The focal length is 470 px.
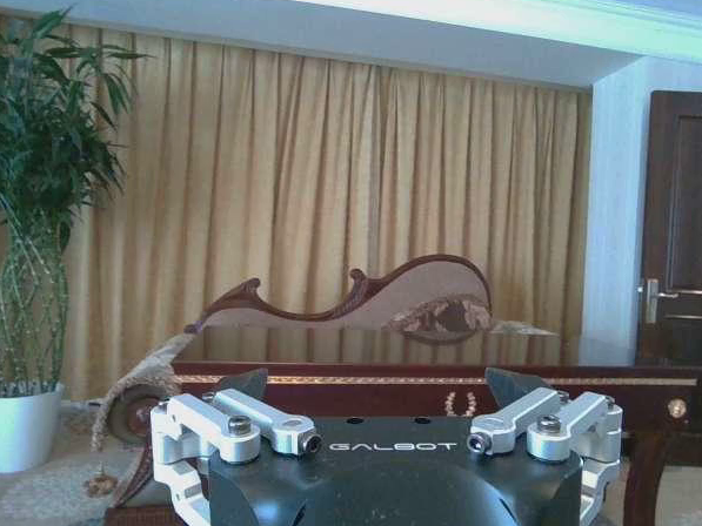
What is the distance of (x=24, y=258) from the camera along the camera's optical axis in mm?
2124

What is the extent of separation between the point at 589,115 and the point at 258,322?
288.0cm

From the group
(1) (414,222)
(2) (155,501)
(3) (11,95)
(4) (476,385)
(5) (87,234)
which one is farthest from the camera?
(1) (414,222)

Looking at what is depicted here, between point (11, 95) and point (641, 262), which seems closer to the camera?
point (11, 95)

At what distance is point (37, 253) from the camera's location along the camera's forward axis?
6.984 feet

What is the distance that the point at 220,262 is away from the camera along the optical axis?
2987 millimetres

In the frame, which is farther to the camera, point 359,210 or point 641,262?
point 359,210

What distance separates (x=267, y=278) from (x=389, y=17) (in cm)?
166.9

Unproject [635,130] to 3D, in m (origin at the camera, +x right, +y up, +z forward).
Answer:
(1.635, 0.761, 2.639)

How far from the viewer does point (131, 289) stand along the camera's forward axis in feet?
9.392

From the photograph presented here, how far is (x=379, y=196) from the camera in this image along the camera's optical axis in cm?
319.1

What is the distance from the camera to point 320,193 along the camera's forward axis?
311.5 cm

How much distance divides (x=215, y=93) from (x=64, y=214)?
124.7 cm

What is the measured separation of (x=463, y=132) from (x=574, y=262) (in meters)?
1.294

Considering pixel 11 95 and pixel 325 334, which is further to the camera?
pixel 11 95

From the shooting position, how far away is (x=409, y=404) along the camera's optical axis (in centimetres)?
97.0

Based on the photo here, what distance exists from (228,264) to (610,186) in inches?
95.79

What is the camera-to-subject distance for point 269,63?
3.023m

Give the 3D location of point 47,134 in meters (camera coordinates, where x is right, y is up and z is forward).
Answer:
(-1.375, 0.584, 2.100)

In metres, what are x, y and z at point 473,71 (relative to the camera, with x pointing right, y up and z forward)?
(0.789, 1.242, 2.989)

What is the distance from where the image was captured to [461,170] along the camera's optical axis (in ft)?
10.829

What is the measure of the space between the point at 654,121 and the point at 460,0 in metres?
1.231

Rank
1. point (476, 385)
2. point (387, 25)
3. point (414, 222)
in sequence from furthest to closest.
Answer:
point (414, 222)
point (387, 25)
point (476, 385)
